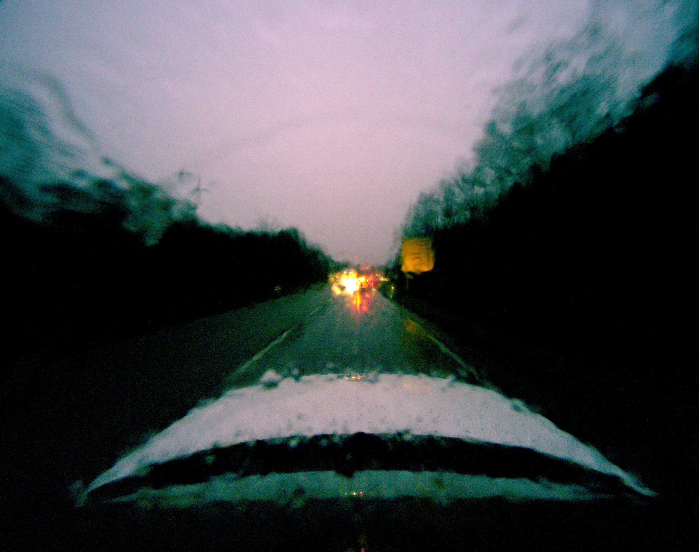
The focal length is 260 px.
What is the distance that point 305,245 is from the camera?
55407 millimetres

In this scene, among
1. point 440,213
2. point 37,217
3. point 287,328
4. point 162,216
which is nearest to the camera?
point 287,328

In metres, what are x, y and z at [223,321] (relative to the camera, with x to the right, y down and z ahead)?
(-4.56, 1.61, 9.13)

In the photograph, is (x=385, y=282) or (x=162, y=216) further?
(x=385, y=282)

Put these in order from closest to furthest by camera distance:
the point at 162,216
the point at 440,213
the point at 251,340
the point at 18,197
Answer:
the point at 251,340
the point at 18,197
the point at 162,216
the point at 440,213

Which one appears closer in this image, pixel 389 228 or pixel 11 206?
pixel 11 206

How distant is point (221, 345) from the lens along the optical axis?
19.6ft

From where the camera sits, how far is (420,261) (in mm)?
19643

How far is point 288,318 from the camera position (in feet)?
30.8

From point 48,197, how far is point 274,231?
87.3 feet

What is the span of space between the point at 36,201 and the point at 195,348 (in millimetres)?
10251

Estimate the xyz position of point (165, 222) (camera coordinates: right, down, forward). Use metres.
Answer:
(-11.59, -3.15, 16.03)

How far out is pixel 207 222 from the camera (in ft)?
72.1

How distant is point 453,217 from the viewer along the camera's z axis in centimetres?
1903

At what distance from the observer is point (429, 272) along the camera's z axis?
1959cm

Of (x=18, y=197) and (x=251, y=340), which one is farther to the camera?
(x=18, y=197)

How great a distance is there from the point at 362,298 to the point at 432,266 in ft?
36.5

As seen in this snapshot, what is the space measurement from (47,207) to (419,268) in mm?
19235

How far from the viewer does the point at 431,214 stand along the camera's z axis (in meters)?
19.4

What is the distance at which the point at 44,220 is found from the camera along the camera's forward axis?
9343mm

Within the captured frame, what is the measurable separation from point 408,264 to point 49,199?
18.6 metres

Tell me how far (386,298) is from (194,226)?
571 inches

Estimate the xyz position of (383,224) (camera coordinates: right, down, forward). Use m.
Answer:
(2.18, -3.72, 19.78)
